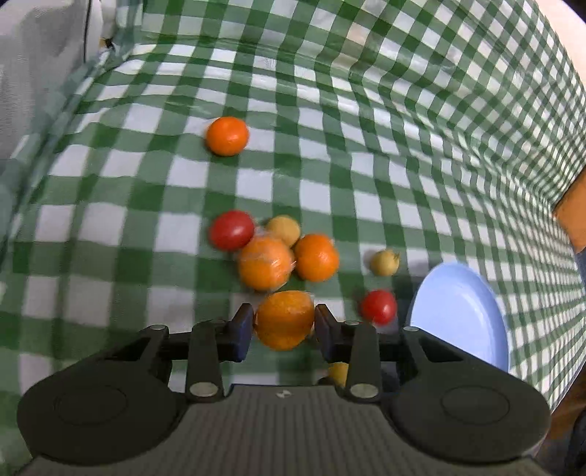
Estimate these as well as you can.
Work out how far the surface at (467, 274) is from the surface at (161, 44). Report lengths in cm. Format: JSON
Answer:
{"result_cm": 52.2}
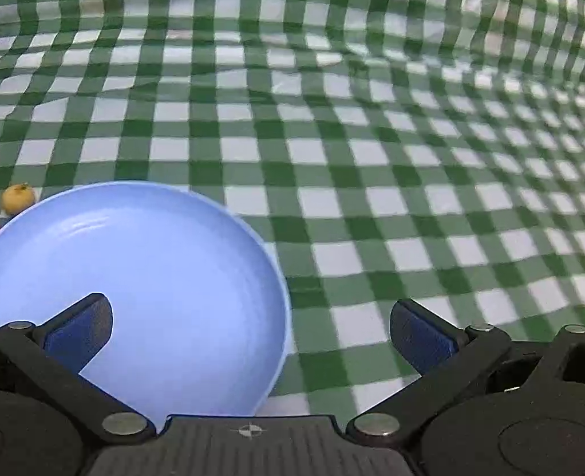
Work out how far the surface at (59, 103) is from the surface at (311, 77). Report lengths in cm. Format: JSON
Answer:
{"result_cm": 28.0}
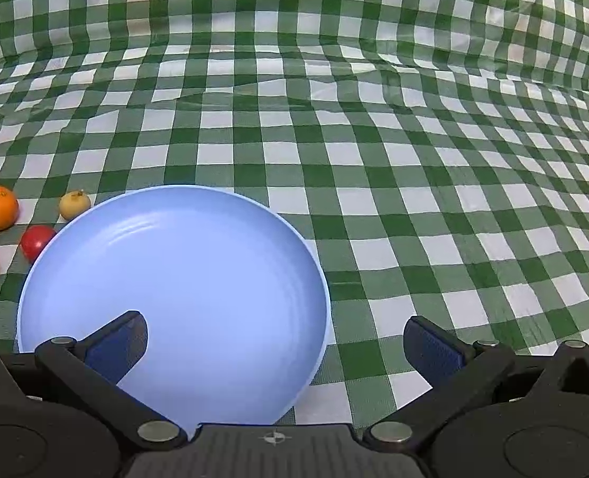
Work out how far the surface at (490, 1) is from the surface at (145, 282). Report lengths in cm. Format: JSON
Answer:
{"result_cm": 63.9}
